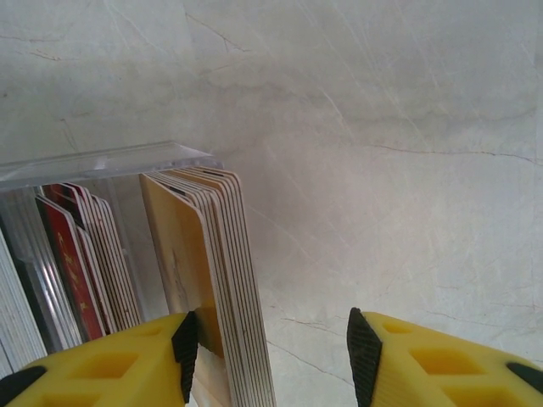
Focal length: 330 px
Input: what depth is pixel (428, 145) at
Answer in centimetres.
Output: 15.5cm.
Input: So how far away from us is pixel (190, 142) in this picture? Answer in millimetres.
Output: 146mm.
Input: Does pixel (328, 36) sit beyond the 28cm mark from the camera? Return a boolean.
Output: False
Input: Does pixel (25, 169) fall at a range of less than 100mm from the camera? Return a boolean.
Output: False
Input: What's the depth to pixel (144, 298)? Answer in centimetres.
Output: 16.3cm.
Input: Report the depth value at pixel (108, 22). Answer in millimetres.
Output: 131mm.
